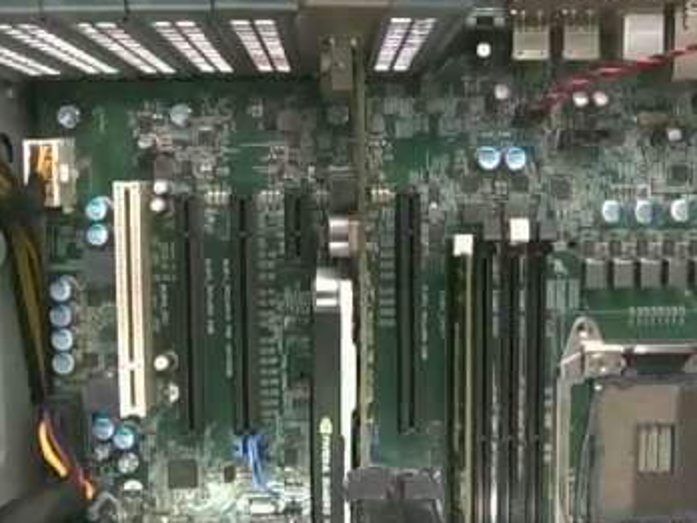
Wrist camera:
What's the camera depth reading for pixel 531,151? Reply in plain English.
Estimated at 295 millimetres.
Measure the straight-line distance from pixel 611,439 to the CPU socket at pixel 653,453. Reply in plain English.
About 18 millimetres apart.
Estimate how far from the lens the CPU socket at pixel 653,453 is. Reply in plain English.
I'd say 303 millimetres.
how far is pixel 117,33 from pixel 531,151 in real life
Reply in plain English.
Just about 157 millimetres.
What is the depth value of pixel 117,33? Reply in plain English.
I'd estimate 210 millimetres.
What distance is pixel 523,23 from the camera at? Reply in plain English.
Close to 275 millimetres.
